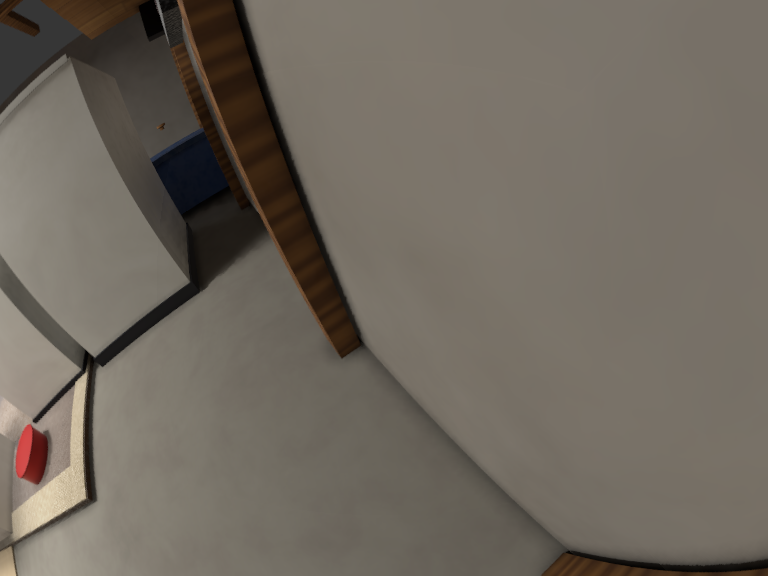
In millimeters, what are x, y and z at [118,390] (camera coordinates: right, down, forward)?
(-1013, 391, 723)

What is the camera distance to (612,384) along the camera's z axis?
0.117 meters

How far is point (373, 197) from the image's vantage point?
9.47 inches

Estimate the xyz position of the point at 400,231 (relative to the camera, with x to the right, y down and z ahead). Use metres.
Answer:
(0.014, -0.047, 0.235)

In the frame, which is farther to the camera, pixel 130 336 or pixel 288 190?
pixel 130 336

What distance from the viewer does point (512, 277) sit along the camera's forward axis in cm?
15.2

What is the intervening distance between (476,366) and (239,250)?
1182 mm

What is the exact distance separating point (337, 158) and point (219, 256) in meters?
1.152

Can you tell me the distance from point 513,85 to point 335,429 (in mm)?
646

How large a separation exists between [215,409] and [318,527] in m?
0.419

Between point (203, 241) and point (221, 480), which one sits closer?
point (221, 480)

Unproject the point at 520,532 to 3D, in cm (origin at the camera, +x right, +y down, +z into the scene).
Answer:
(25.1, 45.0, 35.5)

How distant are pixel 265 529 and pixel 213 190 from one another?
192.3 centimetres

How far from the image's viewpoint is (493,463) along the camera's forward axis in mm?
380

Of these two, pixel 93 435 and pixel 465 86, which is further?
pixel 93 435

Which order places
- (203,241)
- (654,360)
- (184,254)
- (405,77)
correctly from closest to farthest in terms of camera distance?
(654,360)
(405,77)
(184,254)
(203,241)

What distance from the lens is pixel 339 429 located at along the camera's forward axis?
57.6 centimetres

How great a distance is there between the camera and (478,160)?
0.412 ft

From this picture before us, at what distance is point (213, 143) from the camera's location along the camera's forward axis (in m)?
1.164

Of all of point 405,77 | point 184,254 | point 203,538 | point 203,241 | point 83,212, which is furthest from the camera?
point 203,241

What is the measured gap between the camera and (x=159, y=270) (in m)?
0.865

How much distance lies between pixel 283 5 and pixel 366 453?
2.292ft

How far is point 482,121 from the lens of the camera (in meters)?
0.109
